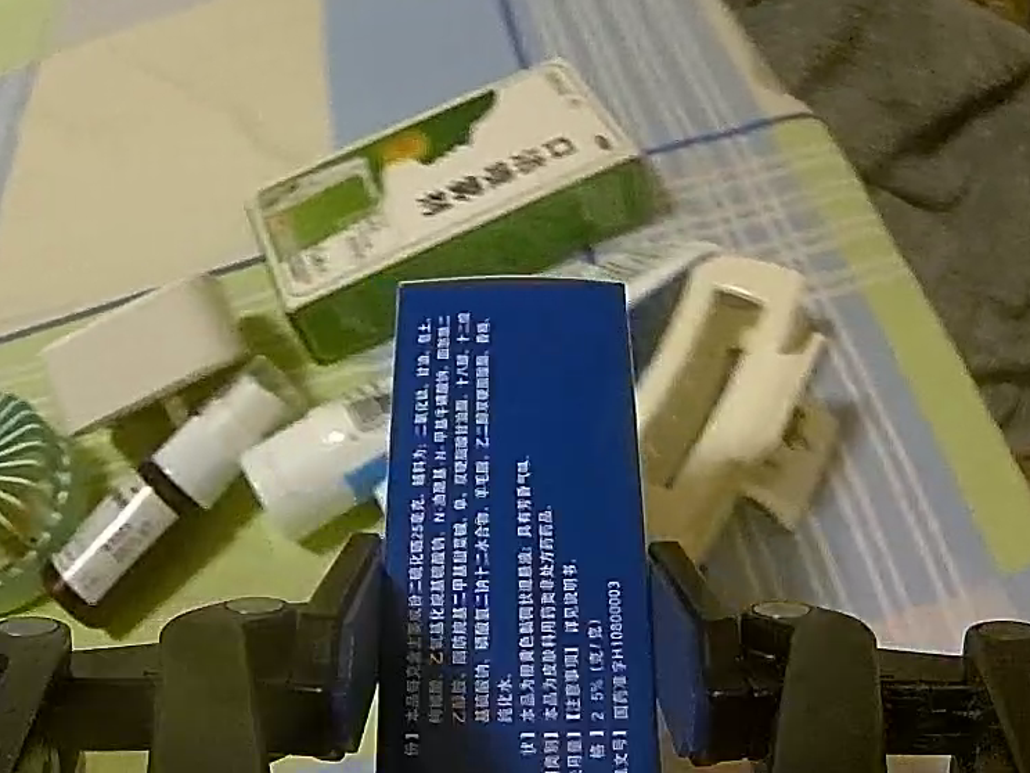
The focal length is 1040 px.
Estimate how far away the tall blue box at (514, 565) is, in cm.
13.0
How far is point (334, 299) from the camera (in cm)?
29.7
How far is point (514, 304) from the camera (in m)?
0.153
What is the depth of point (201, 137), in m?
0.393
